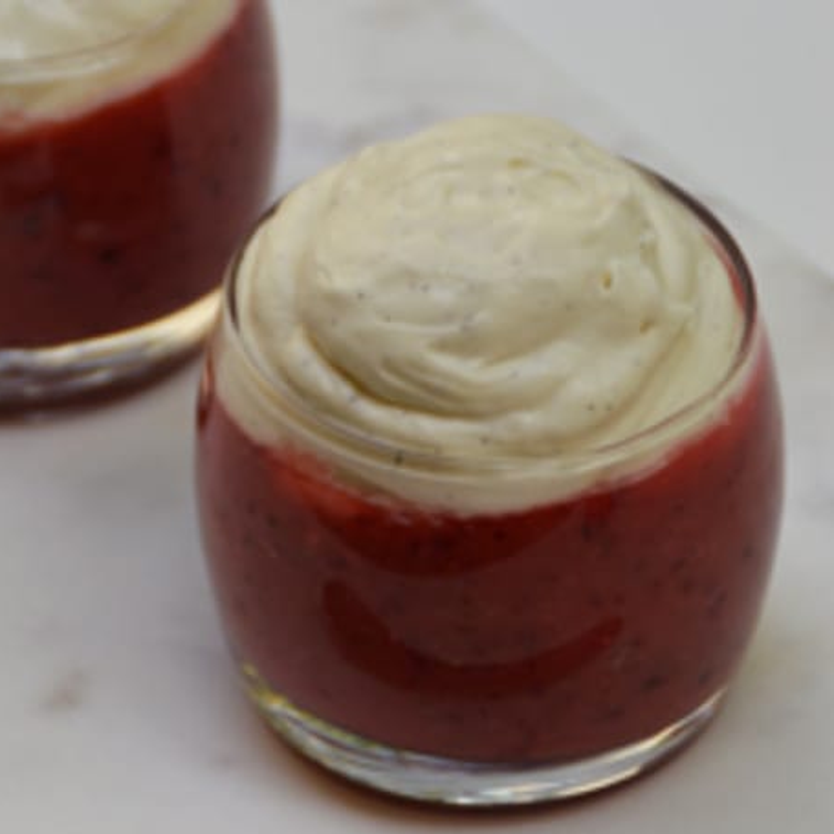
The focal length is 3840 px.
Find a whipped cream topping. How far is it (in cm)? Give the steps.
Position in the image: (482, 310)
Endpoints: (237, 310), (739, 307)
Apparent size = sqrt((739 - 237)^2 + (310 - 307)^2) = 502 px
Physical size: about 6.2 cm
Depth = focal length * physical size / apparent size = 3840 * 6.2 / 502 = 47.4 cm
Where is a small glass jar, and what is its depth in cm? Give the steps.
Position in the image: (490, 589)
Endpoints: (215, 589), (770, 567)
Apparent size = sqrt((770 - 215)^2 + (589 - 567)^2) = 555 px
Physical size: about 6.9 cm
Depth = focal length * physical size / apparent size = 3840 * 6.9 / 555 = 47.7 cm
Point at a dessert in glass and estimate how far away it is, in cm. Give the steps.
Position in the image: (490, 462)
Endpoints: (484, 803), (495, 116)
Apparent size = sqrt((495 - 484)^2 + (803 - 116)^2) = 687 px
Physical size: about 8.5 cm
Depth = focal length * physical size / apparent size = 3840 * 8.5 / 687 = 47.5 cm
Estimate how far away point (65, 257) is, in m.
0.552
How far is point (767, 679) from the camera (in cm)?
51.5
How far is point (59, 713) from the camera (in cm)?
51.6
